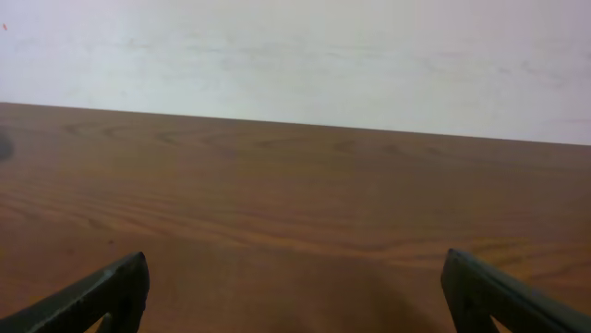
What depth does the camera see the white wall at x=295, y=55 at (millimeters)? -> About 546 mm.
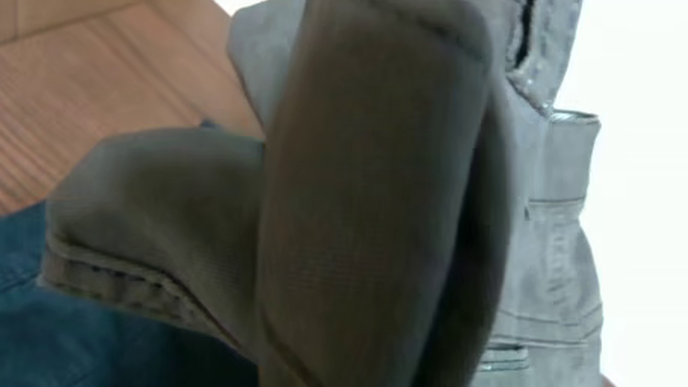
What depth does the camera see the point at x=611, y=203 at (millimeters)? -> About 430 mm.
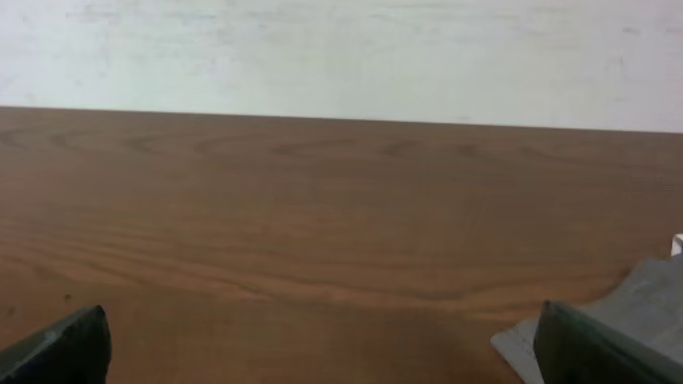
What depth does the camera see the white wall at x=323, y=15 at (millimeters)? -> About 535 mm.
